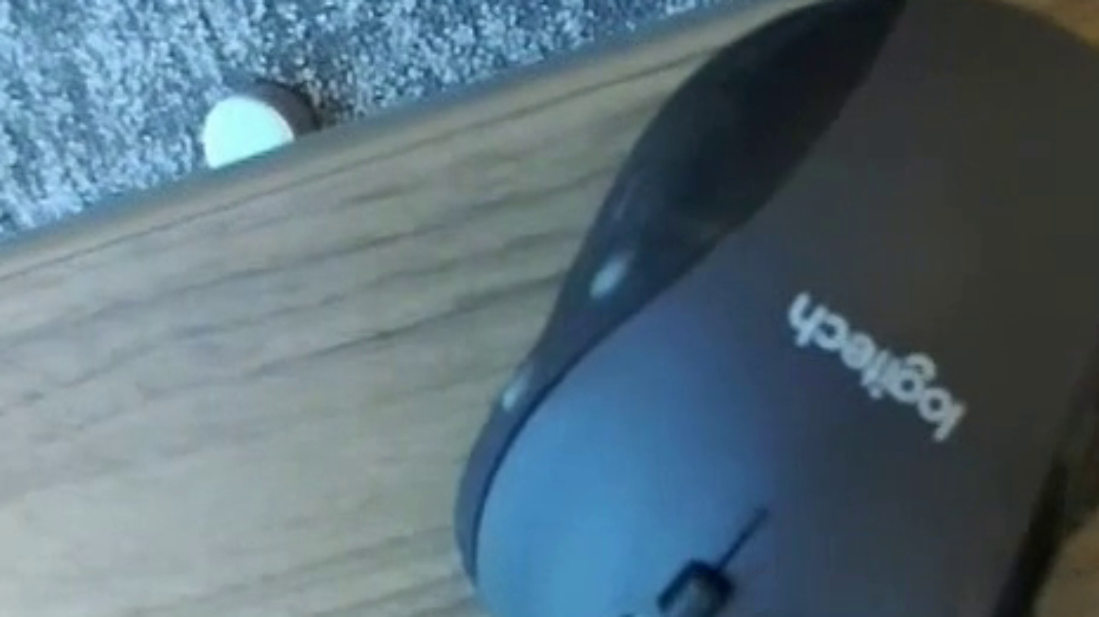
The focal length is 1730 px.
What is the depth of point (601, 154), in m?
0.212
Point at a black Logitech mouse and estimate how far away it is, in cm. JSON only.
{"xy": [837, 386], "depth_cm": 17.4}
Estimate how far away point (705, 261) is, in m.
0.176
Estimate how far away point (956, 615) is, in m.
0.179
